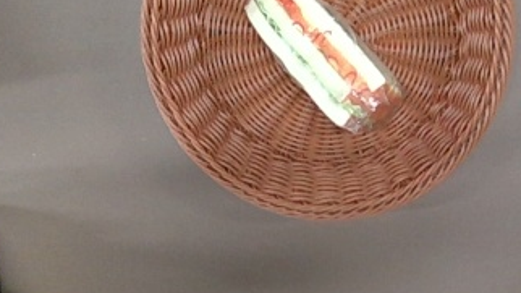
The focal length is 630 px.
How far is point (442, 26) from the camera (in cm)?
52.8
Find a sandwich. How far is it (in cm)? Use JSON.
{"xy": [321, 50], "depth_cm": 45.2}
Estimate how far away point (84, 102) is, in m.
0.561
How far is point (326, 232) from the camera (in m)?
0.607
